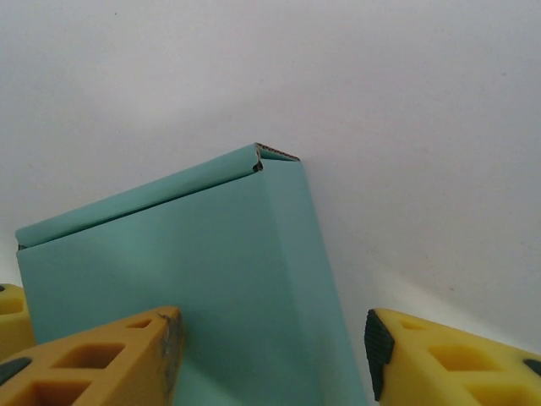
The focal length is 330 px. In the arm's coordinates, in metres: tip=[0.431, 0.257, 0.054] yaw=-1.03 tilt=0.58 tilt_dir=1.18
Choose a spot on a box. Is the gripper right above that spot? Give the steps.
Box: pixel (216, 240)
Going straight down, the gripper lands at: (275, 328)
Offset right in the picture ~ -0.015 m
Offset up in the picture ~ 0.025 m
Picture right, in the arm's axes = (cos(yaw), sin(yaw)) = (cos(-1.03), sin(-1.03)) = (0.515, -0.857)
Picture up, in the arm's axes = (-sin(yaw), cos(yaw)) = (0.857, 0.515)
Move = offset right * picture right + offset up * picture up = -0.015 * (0.515, -0.857) + 0.025 * (0.857, 0.515) = (0.014, 0.026) m
Target = tip + move = (0.431, 0.257) + (0.014, 0.026) = (0.445, 0.283) m
Distance to move = sqrt(0.014**2 + 0.026**2) = 0.030 m
Lined up (within 0.02 m)? 0.030 >= 0.02, so no
